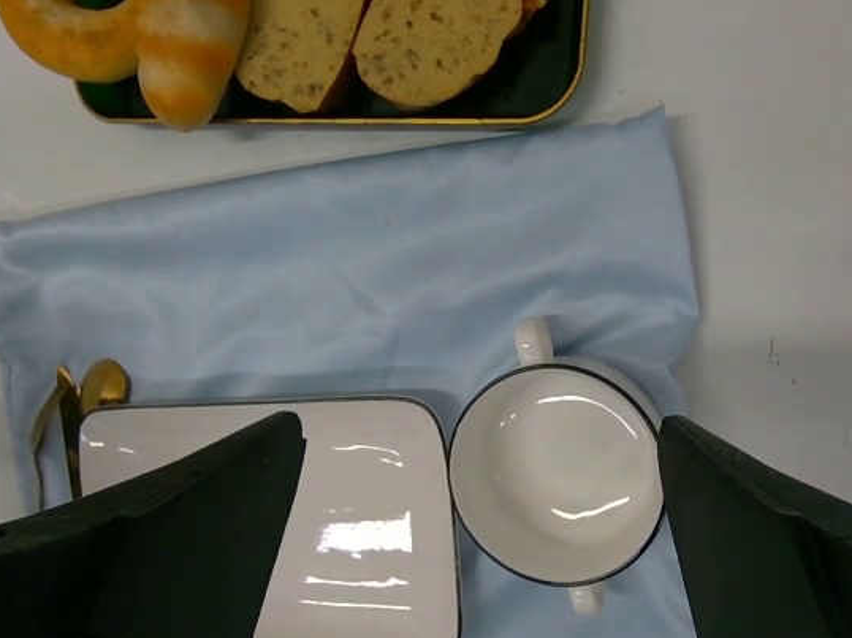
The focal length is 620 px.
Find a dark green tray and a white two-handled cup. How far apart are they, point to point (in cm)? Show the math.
Dark green tray: at (536, 76), depth ≈ 32.0 cm
White two-handled cup: at (553, 455), depth ≈ 32.5 cm
Offset across the image ≈ 19.6 cm
Depth offset = 32.5 - 32.0 = 0.5 cm
Total distance = √(offset across the image² + depth offset²) = √(19.6² + 0.5²) = 19.6 cm
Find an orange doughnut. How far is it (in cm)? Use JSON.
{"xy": [87, 45], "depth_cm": 34.3}
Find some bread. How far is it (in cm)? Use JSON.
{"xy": [306, 13], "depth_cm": 32.9}
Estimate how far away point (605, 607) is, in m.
0.34
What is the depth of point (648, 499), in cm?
29.6
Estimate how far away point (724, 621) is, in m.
0.10
